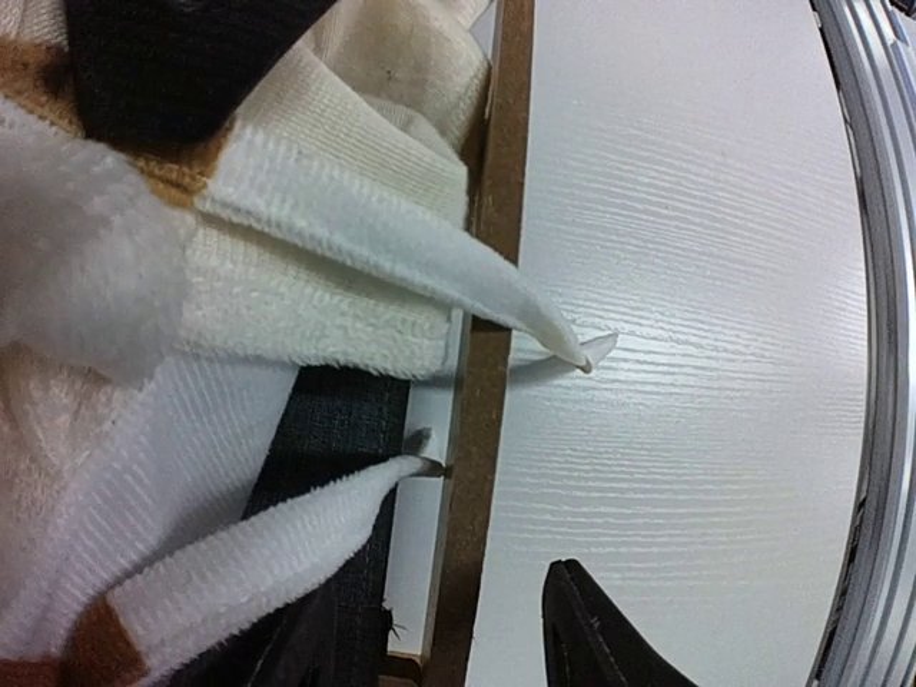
**What is the forward (approach-axis) distance from the jaw tips to the wood rail at x=487, y=431?**
About 16 millimeters.

**Is the pointing axis of your fingers within 10 millimeters of the wood rail at x=487, y=431? (yes/no)**
No.

